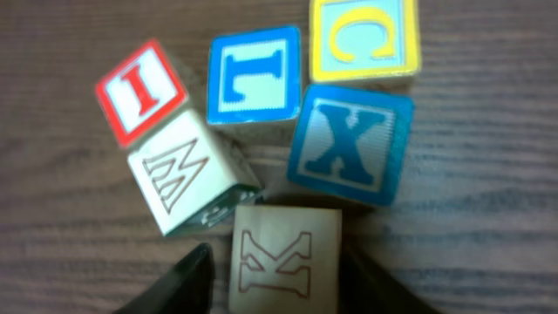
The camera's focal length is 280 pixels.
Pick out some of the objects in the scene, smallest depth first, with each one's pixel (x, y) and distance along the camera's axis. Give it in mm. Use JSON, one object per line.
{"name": "blue letter block", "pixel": [350, 143], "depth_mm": 76}
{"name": "yellow letter block", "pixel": [353, 41], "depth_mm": 82}
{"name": "blue letter block", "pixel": [254, 76], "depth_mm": 87}
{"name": "white letter block", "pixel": [185, 174], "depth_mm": 88}
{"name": "red letter block", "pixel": [143, 91], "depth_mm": 97}

